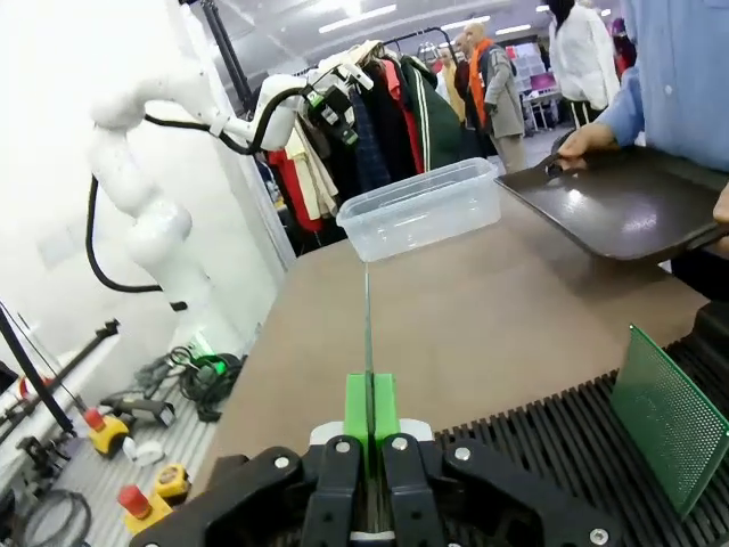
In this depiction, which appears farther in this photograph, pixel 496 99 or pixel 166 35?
pixel 496 99

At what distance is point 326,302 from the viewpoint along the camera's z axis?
2.341 feet

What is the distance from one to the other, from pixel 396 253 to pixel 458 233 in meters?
0.13

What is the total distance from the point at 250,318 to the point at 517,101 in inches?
102.59

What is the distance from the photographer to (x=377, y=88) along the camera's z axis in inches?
71.30

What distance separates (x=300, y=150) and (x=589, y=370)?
5.963 ft

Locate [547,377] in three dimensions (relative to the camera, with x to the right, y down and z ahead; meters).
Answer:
(0.173, 0.091, 0.357)

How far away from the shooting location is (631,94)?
55.8 cm

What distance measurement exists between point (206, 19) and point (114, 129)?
180.1 cm

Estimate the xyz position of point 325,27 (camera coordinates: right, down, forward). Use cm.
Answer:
(-52.7, -336.7, 472.3)

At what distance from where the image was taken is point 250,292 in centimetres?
209.4

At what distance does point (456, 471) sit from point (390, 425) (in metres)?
0.03

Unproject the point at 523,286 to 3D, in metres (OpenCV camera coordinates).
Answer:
(0.213, 0.006, 0.525)

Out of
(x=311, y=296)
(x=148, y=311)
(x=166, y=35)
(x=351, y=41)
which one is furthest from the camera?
(x=351, y=41)

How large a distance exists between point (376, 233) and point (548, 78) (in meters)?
8.06

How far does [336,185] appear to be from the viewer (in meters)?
2.07

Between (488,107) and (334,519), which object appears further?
(488,107)

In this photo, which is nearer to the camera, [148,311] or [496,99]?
[148,311]

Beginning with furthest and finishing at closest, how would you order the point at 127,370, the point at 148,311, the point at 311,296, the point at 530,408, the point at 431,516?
the point at 148,311, the point at 127,370, the point at 311,296, the point at 530,408, the point at 431,516

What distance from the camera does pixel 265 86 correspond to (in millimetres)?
842

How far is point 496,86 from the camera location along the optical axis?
2.85 metres

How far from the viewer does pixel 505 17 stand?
634.9 cm

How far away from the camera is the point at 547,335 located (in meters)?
0.41
